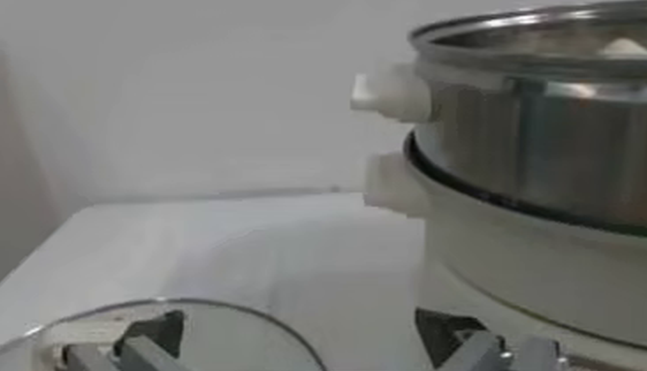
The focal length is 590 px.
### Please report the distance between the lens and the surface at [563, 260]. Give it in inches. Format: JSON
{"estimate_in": 11.2}

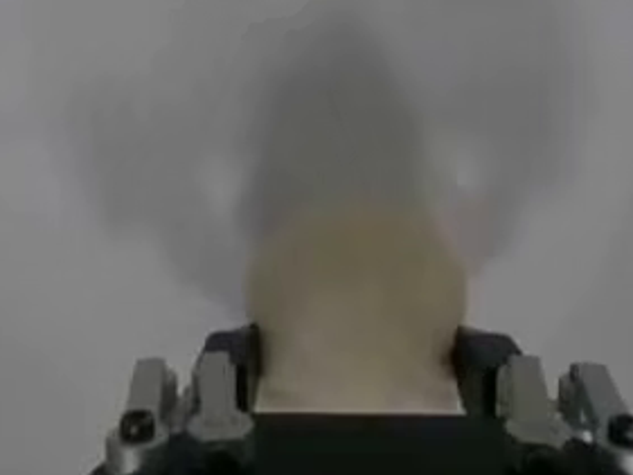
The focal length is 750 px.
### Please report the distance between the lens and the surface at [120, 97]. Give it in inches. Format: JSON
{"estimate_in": 9.0}

